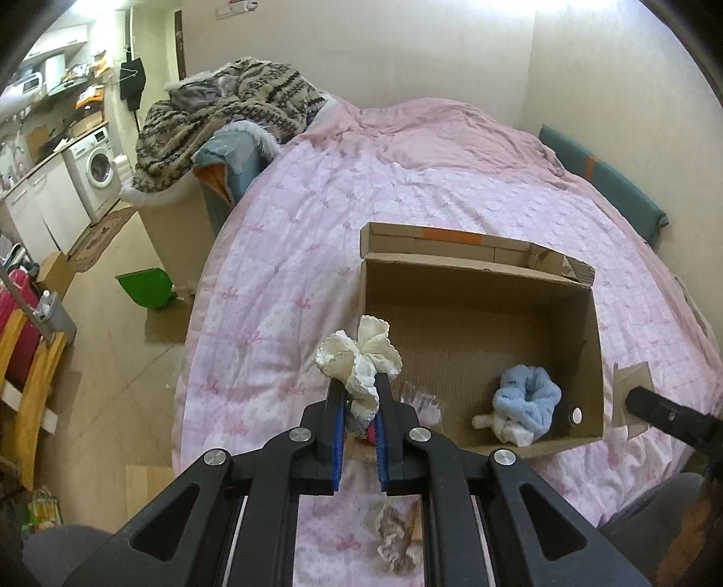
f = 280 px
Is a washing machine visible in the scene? Yes, on the left.
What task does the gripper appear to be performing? Moving a crumpled whitish item at the open box, possibly sorting small items
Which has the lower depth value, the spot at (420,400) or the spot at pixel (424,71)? spot at (420,400)
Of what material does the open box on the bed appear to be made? The open box appears to be made of brown cardboard.
